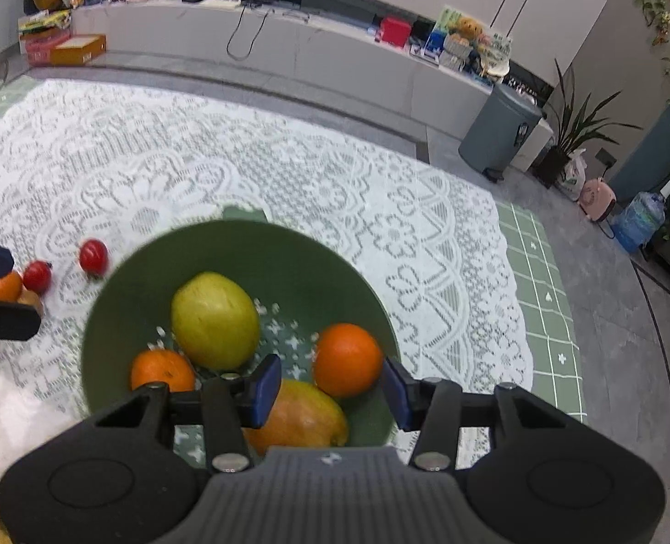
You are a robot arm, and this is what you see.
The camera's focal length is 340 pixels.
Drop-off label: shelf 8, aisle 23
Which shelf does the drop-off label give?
Shelf 8
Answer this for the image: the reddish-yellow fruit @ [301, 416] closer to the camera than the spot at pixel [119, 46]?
yes
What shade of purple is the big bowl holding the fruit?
Green
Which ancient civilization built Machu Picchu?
The Inca
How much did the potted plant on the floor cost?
The photo can't tell us what the plant cost.
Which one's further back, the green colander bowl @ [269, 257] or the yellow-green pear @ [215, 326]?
the green colander bowl
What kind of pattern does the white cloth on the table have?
It has a lace pattern with flowers and scalloped shapes.
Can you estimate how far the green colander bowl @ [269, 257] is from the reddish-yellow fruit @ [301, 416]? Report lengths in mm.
119 mm
